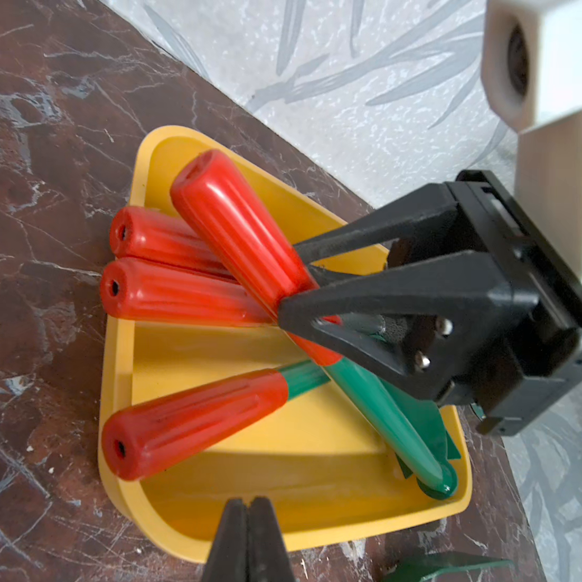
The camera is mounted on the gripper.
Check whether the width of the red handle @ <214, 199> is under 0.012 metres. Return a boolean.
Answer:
False
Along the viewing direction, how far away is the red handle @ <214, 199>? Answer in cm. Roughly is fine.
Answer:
12
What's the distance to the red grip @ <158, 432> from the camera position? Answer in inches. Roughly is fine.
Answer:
5
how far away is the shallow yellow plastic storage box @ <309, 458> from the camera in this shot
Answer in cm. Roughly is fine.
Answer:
31
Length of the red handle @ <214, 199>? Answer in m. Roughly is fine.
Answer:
0.06
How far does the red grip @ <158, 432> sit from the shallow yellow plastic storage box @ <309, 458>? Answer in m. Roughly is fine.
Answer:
0.21
